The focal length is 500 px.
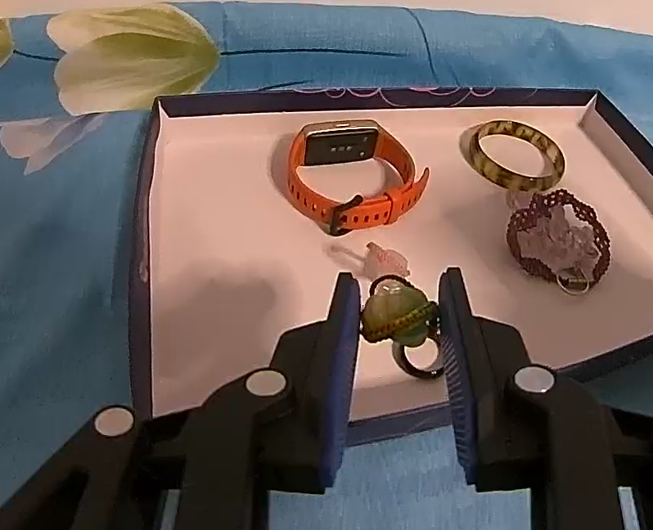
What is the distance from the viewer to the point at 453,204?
0.261 metres

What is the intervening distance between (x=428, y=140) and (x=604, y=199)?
118mm

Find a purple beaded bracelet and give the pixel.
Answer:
[560,239]

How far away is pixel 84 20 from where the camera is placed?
28.5 centimetres

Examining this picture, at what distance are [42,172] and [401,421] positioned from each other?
22.2 centimetres

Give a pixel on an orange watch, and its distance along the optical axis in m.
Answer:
(354, 174), 0.268 m

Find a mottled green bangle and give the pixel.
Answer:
(513, 154)

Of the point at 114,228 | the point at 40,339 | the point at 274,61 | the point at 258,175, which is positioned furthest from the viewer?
the point at 274,61

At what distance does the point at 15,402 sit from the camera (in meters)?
0.168

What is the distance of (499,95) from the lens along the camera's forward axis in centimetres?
29.3

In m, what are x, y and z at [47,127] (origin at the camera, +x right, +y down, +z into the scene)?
(-0.178, -0.075, 0.273)

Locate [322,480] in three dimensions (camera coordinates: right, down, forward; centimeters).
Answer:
(-0.2, 3.5, 7.7)

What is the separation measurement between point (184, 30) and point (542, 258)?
26.3cm

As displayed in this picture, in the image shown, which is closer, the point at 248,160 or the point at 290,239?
the point at 290,239

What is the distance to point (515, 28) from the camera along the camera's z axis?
33.9 centimetres

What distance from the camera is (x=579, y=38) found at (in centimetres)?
34.9

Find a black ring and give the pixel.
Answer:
[419, 362]

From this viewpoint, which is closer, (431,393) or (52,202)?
(431,393)

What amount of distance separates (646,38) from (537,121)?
198mm

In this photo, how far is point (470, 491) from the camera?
0.169 m

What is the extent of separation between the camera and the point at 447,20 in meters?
0.328
